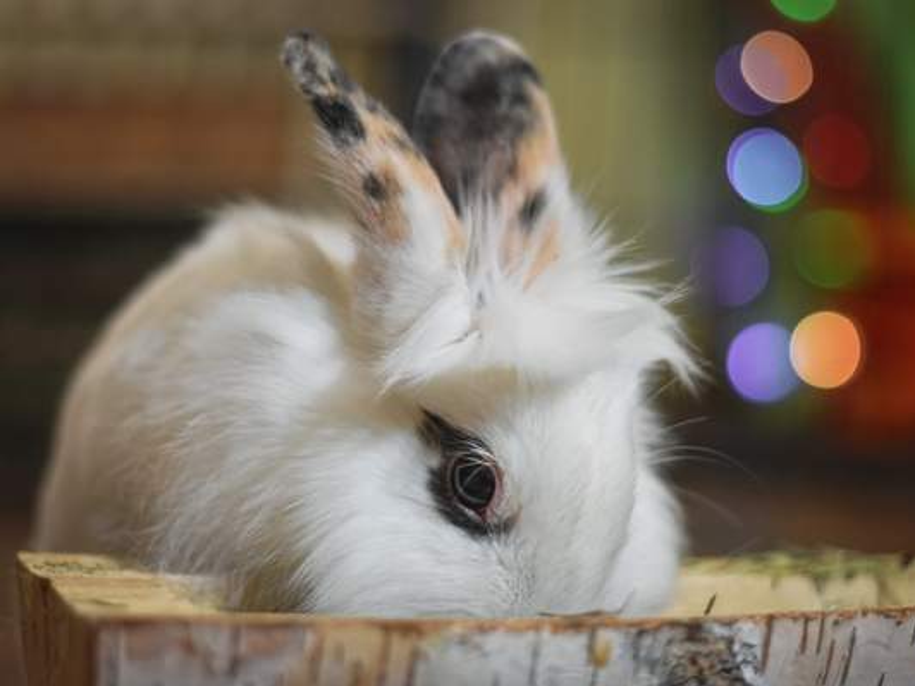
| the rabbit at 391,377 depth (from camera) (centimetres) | 76 |
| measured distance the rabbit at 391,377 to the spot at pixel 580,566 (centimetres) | 9 |
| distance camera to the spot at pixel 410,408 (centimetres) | 77 |
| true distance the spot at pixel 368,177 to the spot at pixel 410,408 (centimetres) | 8 |
